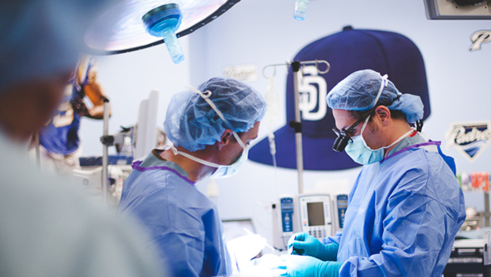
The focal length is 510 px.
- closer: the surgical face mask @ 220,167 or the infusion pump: surgical face mask
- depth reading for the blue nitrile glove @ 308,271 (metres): 1.42
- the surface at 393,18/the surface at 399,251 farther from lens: surface at 393,18
